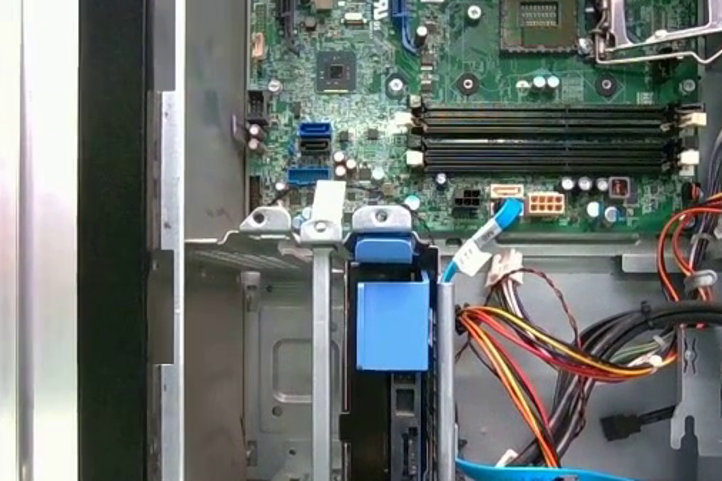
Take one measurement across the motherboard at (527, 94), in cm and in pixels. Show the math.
Actual size ≈ 24.2 cm
Edge pixels: (248, 94), (698, 94)
Apparent size = 698 - 248 = 450 px
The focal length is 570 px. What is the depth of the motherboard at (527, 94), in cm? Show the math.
Distance from the camera = focal length * actual size / apparent size = 570 * 24.2 / 450 = 30.7 cm
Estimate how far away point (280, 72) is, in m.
0.31
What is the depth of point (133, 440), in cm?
15.1
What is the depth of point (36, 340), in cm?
32.9
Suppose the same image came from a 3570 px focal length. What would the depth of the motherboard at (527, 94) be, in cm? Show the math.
Distance from the camera = focal length * actual size / apparent size = 3570 * 24.2 / 450 = 192.0 cm
